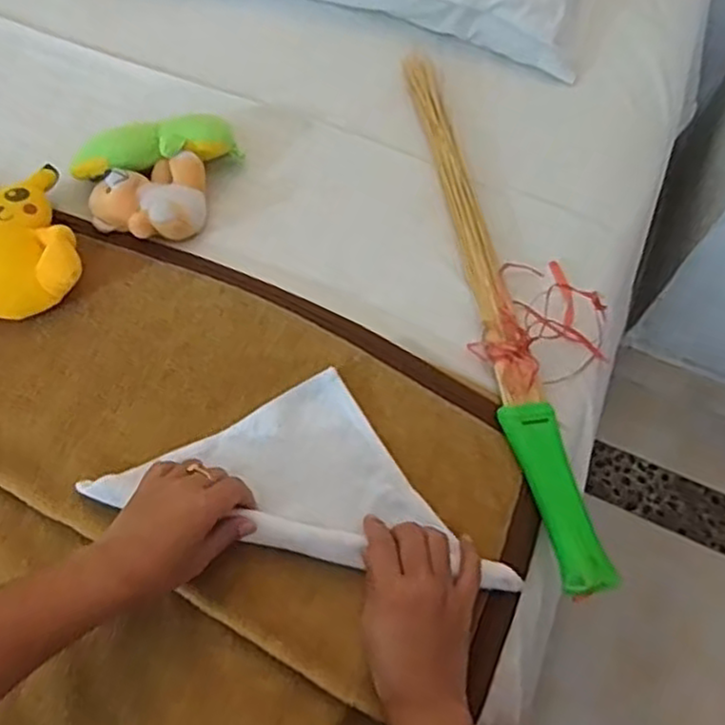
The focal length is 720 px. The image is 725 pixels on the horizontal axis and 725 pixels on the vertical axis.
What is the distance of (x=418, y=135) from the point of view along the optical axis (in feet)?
2.72

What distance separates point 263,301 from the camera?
2.300 ft

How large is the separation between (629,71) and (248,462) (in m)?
0.74

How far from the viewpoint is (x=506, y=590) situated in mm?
588

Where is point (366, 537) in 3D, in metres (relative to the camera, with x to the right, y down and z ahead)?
(0.000, 0.136, 0.579)

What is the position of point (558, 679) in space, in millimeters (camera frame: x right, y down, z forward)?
(278, 462, 1132)

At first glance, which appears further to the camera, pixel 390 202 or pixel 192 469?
pixel 390 202

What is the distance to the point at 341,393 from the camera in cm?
64.1

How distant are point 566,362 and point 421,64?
44.5cm

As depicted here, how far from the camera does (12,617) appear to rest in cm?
41.6

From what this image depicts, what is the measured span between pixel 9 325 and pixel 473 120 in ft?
1.90

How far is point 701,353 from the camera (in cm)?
126.2

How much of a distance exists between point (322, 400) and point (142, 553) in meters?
0.21

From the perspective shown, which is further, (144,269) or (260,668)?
(144,269)

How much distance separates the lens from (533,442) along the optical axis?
644 mm

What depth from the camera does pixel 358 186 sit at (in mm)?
790

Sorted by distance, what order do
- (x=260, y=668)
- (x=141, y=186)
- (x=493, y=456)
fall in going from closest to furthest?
(x=260, y=668) < (x=493, y=456) < (x=141, y=186)

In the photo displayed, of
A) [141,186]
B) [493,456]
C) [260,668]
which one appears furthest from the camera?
[141,186]

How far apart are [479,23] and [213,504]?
708 mm

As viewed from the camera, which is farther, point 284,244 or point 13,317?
point 284,244

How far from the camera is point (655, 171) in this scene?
0.89 m

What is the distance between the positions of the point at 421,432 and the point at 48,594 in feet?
1.09

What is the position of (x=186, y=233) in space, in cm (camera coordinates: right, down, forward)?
(-18.2, -13.4, 72.1)
